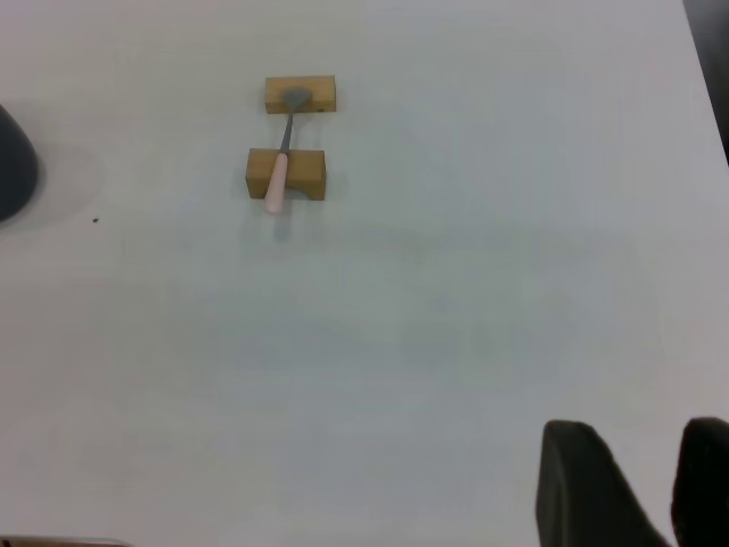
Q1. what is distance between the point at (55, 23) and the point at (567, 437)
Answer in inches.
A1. Around 27 inches, point to point.

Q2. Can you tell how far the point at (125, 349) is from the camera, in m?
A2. Looks like 0.50 metres.

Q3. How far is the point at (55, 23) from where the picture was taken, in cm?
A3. Roughly 65 centimetres.

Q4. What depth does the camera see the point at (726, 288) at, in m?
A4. Looks like 0.53 metres.

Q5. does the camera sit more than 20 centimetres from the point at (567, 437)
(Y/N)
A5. N

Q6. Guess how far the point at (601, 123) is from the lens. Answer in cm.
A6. I'd estimate 61 centimetres.

